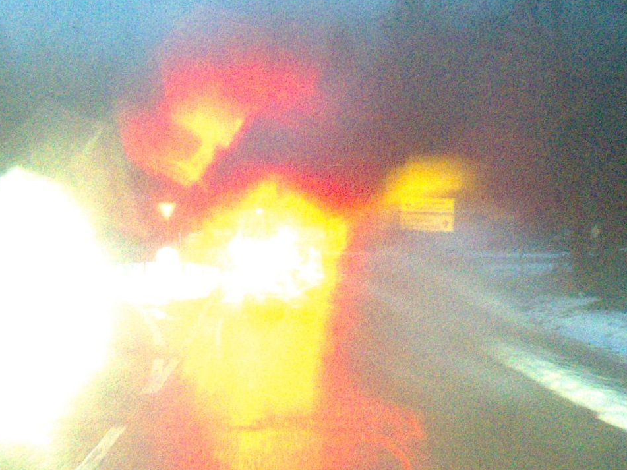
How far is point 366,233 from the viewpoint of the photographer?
43945 mm

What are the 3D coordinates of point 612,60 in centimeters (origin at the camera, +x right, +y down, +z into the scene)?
(832, -461, 2971)

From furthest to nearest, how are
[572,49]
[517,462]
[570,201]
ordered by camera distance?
[572,49]
[570,201]
[517,462]

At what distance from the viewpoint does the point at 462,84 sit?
4335 centimetres

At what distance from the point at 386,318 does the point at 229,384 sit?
31925 millimetres

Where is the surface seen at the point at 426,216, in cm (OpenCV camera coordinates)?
(464, -73, 4385)

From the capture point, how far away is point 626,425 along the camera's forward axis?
9.57m

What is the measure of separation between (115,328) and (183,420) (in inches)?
842

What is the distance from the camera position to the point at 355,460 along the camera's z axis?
7.82 metres

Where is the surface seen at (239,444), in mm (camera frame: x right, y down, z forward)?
(-579, 1574, 8343)

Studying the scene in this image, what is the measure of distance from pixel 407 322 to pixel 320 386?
1272 inches

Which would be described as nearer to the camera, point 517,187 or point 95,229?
point 95,229

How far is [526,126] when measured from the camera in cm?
3169

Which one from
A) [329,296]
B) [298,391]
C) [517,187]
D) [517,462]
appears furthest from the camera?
[517,187]

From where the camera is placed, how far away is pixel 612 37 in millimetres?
29385

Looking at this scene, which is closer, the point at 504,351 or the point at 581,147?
the point at 504,351

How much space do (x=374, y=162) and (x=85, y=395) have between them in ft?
110

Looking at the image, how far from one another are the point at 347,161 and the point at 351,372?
101 feet

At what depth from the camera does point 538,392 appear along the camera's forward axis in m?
11.6

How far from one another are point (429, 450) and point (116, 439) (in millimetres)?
2547

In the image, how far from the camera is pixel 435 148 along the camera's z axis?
43693 millimetres

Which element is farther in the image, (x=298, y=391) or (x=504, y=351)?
(x=504, y=351)

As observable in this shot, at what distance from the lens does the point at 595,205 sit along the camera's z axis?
1228 inches
